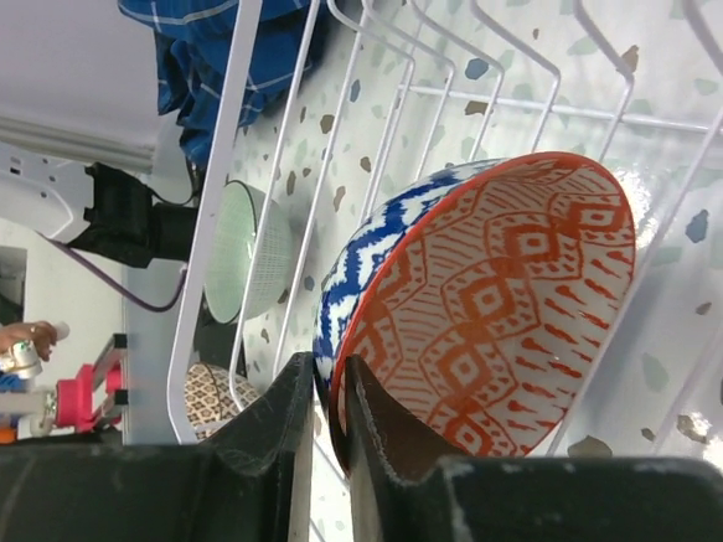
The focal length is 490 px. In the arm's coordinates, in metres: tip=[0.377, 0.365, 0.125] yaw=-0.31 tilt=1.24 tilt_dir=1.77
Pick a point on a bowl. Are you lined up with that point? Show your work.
Bowl: at (476, 292)
Going straight down, the gripper lands at: (433, 362)
Gap right in the image ≈ 0.012 m
Gap up in the image ≈ 0.025 m
Image right, in the arm's axes = (cos(yaw), sin(yaw)) = (cos(-0.31), sin(-0.31)) = (0.952, -0.305)
Image up, in the arm's axes = (-sin(yaw), cos(yaw)) = (0.305, 0.952)
Move = gap right · image right + gap up · image up = 0.012 · (0.952, -0.305) + 0.025 · (0.305, 0.952) = (0.019, 0.020) m
Target = tip + move = (0.377, 0.365) + (0.019, 0.020) = (0.396, 0.385) m
Length of the move = √(0.019² + 0.020²) = 0.028 m
Lined up (within 0.02 m)? 0.028 ≥ 0.02, so no
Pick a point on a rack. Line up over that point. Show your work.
Rack: at (537, 99)
Going straight down, the gripper lands at: (433, 362)
Gap right in the image ≈ 0.001 m
Gap up in the image ≈ 0.120 m
Image right, in the arm's axes = (cos(yaw), sin(yaw)) = (cos(-0.31), sin(-0.31)) = (0.952, -0.305)
Image up, in the arm's axes = (-sin(yaw), cos(yaw)) = (0.305, 0.952)
Move = gap right · image right + gap up · image up = 0.001 · (0.952, -0.305) + 0.120 · (0.305, 0.952) = (0.038, 0.114) m
Target = tip + move = (0.377, 0.365) + (0.038, 0.114) = (0.415, 0.479) m
Length of the move = √(0.038² + 0.114²) = 0.120 m
Already lined up (within 0.02 m)? 0.120 ≥ 0.02, so no
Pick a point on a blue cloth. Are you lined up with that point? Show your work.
Blue cloth: at (192, 30)
Going straight down, the gripper lands at: (433, 362)
Gap right in the image ≈ -0.162 m
Gap up in the image ≈ 0.204 m
Image right, in the arm's axes = (cos(yaw), sin(yaw)) = (cos(-0.31), sin(-0.31)) = (0.952, -0.305)
Image up, in the arm's axes = (-sin(yaw), cos(yaw)) = (0.305, 0.952)
Move = gap right · image right + gap up · image up = -0.162 · (0.952, -0.305) + 0.204 · (0.305, 0.952) = (-0.092, 0.244) m
Target = tip + move = (0.377, 0.365) + (-0.092, 0.244) = (0.285, 0.609) m
Length of the move = √((-0.092)² + 0.244²) = 0.261 m
Lined up (within 0.02 m)? 0.261 ≥ 0.02, so no
